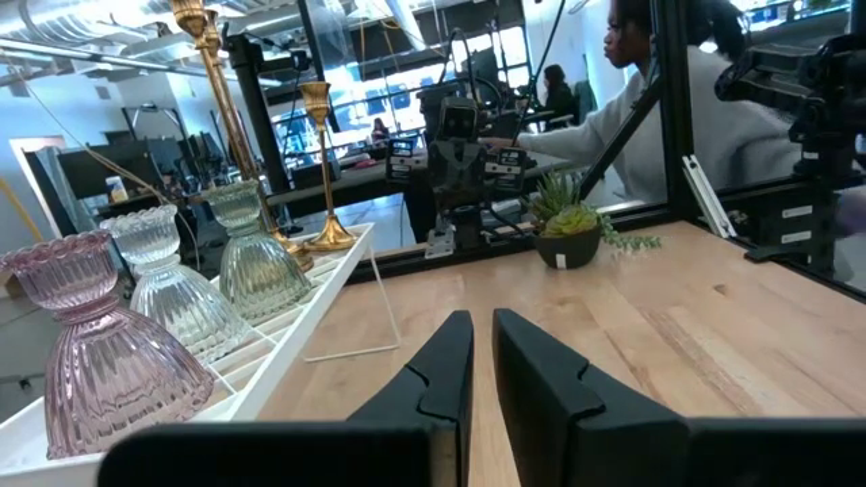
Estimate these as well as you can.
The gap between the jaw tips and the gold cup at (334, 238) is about 13.6 in.
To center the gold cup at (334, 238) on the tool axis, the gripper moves 4.4 in to the left and 3.3 in down.
